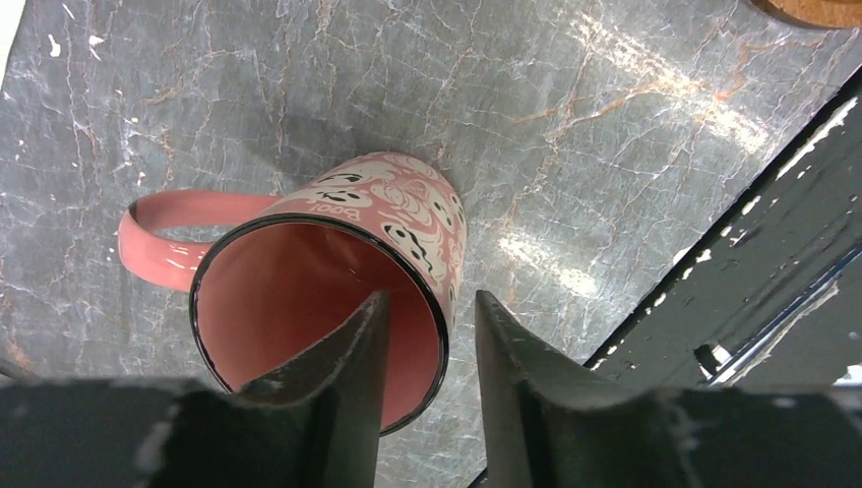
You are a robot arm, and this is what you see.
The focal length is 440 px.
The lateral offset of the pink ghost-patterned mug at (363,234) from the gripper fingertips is 0.019 m to the left.
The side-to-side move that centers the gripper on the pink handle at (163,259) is 0.090 m to the left.
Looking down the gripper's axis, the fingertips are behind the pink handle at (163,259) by 0.009 m.
